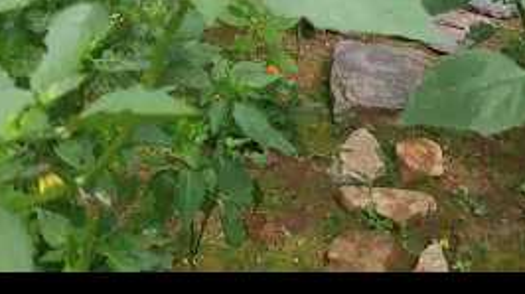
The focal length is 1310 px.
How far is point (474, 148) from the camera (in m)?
2.399
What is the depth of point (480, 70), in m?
1.516
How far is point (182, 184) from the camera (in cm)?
176.1
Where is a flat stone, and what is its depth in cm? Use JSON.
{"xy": [387, 202], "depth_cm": 226.6}
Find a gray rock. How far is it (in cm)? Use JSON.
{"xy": [374, 75], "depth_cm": 253.9}
